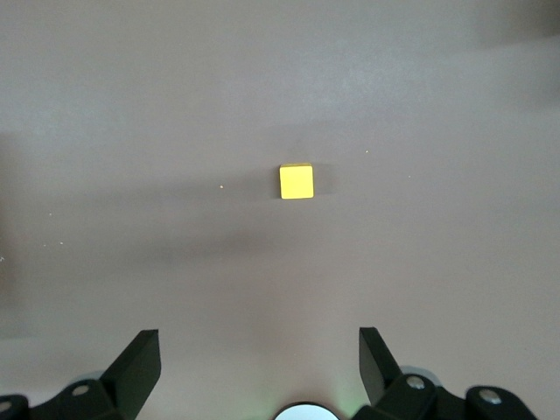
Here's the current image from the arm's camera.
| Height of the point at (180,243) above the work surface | 0.0 inches |
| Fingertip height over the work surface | 16.5 inches |
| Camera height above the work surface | 22.1 inches |
